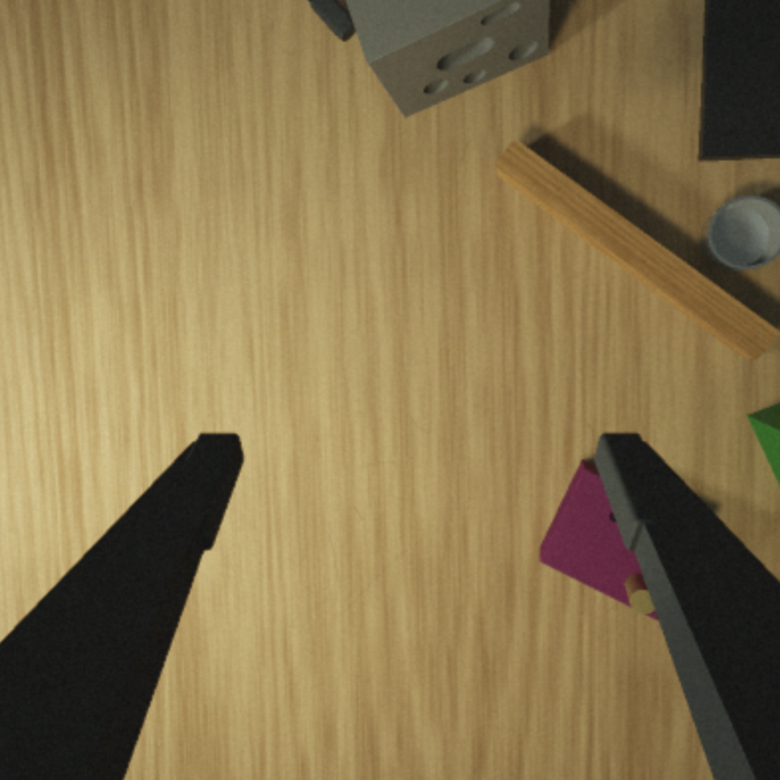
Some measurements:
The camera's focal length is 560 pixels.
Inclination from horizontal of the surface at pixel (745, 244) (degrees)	0
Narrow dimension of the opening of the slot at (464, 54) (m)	0.016
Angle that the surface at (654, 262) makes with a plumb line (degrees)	90
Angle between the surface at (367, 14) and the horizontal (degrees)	0
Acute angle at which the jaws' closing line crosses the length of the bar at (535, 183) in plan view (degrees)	38
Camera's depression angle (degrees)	73
